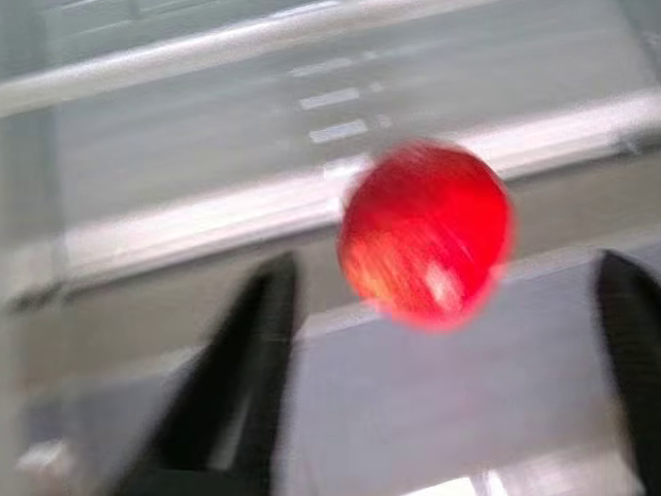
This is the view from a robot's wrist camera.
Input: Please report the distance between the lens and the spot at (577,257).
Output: 0.439 meters.
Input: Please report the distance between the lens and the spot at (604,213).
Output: 0.433 meters.
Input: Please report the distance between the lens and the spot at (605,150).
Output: 0.446 meters.
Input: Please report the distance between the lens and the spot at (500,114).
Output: 0.424 meters.
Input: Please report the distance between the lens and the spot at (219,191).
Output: 0.414 meters.
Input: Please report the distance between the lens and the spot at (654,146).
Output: 0.445 meters.
